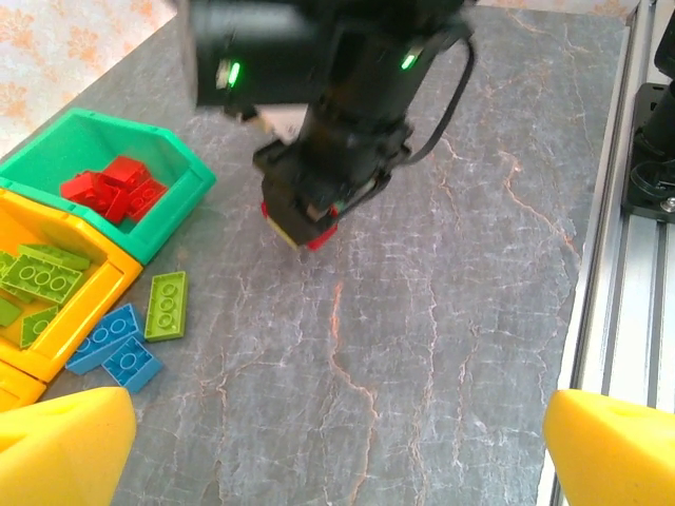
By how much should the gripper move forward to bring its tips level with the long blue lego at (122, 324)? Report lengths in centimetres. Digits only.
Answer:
22.8
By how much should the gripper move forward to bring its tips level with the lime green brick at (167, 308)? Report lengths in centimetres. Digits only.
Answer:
24.2
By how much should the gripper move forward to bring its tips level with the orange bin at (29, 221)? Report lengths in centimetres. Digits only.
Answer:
30.6
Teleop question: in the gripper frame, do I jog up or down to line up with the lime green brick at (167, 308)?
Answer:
down
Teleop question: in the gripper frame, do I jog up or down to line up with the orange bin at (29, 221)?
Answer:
down
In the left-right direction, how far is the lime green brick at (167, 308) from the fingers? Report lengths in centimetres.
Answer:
left: 15.4
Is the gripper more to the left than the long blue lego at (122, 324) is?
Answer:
no
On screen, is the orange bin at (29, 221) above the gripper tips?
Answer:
yes
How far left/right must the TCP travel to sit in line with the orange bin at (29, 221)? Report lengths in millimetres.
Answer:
left: 306
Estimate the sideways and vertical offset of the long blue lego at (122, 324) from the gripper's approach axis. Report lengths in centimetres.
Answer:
left: 18.9 / down: 14.2
